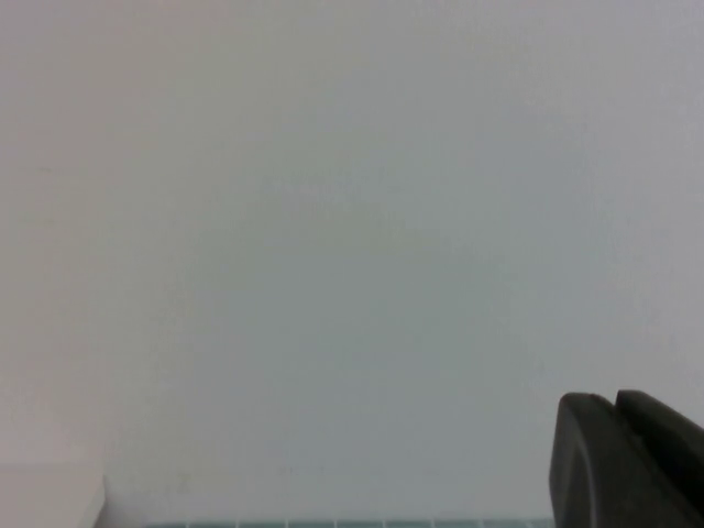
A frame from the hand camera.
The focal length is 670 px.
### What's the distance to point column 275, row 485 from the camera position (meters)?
0.680 meters

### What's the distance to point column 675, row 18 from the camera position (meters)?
0.560 meters

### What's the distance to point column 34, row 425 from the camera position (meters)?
0.643 meters

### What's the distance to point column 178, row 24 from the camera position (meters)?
0.542 meters

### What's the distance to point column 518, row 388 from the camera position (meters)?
0.661 meters

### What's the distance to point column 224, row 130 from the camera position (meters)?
0.570 meters

